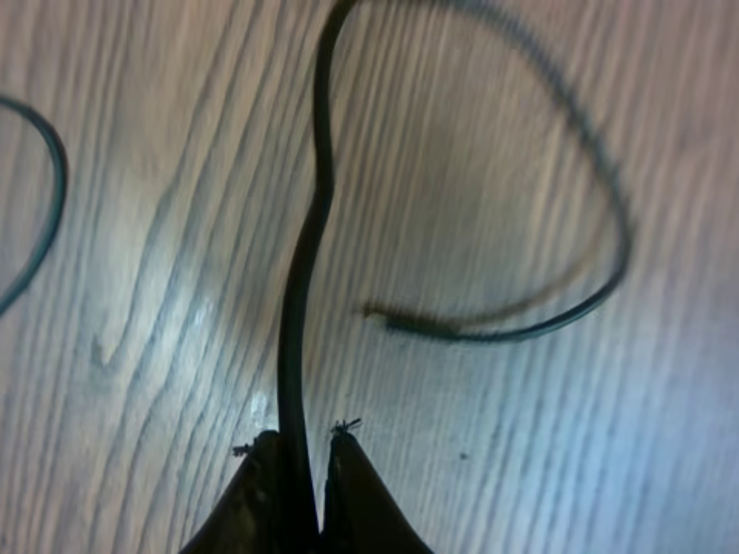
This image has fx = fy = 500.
- Say the depth of pixel (656, 22).
[A] 0.423m
[B] 0.217m
[C] 0.111m
[D] 0.826m
- B
- Guess how far pixel (428, 150) is from the lens.
[A] 0.099m
[B] 0.203m
- B
- In this picture, how far from the camera is pixel (504, 513)?
[A] 0.360m
[B] 0.219m
- B
- Compute the norm of the vector from pixel (656, 22) to pixel (504, 513).
[A] 0.098m
[B] 0.469m
[C] 0.215m
[D] 0.045m
- C
- Judging from the image, how far is pixel (207, 274) from pixel (428, 150)?
[A] 0.214m
[B] 0.101m
- B
- How far off is pixel (648, 245) from whoever took this picture?
[A] 0.223m
[B] 0.153m
[C] 0.105m
[D] 0.073m
- A
- How far is it from pixel (498, 483) over to pixel (97, 220)?
[A] 0.196m
[B] 0.326m
- A
